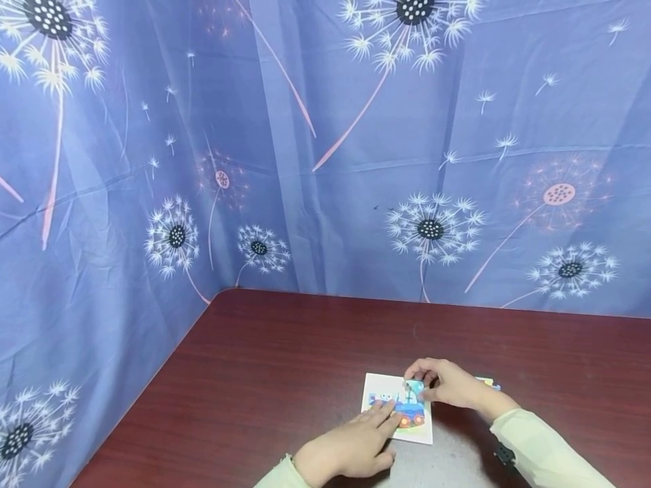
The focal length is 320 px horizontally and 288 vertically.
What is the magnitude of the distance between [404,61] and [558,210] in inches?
14.42

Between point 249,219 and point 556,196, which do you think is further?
point 249,219

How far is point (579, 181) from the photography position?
504 mm

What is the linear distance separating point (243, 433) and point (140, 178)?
48.3 centimetres

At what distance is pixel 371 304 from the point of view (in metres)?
0.754

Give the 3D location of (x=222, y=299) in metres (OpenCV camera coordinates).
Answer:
(-0.260, 0.156, 0.813)

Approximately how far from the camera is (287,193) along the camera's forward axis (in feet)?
2.019

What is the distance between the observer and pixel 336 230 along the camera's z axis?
0.652 meters

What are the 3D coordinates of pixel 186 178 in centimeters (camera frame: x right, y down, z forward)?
(-28.1, -14.8, 65.5)

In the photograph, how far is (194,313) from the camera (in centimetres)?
72.7

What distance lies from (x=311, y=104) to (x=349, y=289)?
0.446 meters

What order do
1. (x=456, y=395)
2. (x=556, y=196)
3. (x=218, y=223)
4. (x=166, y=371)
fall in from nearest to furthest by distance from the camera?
1. (x=456, y=395)
2. (x=556, y=196)
3. (x=166, y=371)
4. (x=218, y=223)

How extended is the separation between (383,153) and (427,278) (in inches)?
12.31

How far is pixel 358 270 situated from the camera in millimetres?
712

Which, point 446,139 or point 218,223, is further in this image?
point 218,223

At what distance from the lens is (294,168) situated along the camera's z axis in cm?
58.7

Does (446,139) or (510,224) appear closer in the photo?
(446,139)

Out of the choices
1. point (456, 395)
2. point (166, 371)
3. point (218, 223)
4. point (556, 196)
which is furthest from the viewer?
point (218, 223)

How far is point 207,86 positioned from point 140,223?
0.919 feet

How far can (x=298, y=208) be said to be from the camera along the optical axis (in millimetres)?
633

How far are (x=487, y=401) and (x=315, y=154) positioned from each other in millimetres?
487

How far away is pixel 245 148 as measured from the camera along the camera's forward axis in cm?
59.2

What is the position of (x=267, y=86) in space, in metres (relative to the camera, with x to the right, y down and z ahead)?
(-0.089, -0.271, 0.499)
